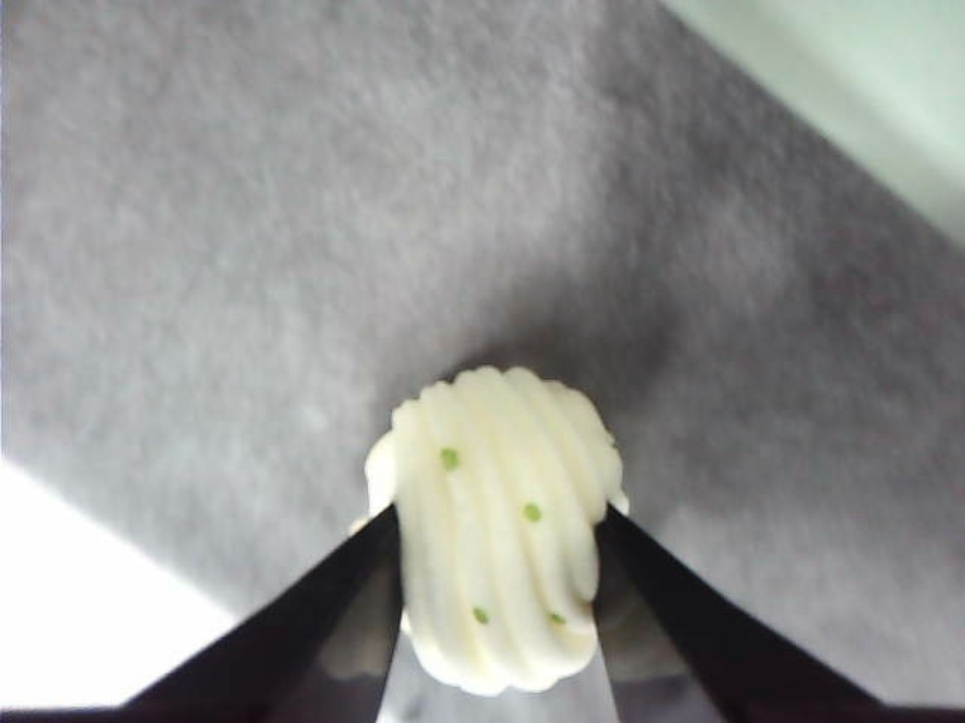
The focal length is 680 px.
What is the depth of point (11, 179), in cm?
13.2
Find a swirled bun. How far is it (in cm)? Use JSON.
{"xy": [496, 520], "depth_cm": 10.5}
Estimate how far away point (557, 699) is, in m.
0.152
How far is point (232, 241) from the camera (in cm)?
13.1
